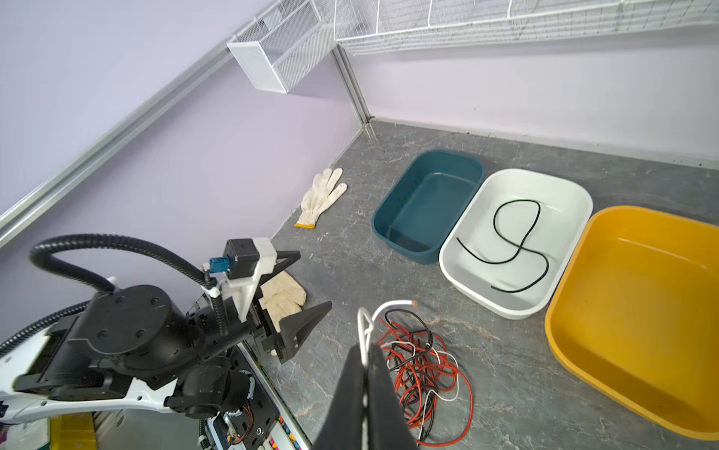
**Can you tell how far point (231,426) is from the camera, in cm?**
46.8

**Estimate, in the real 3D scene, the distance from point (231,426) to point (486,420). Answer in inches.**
17.5

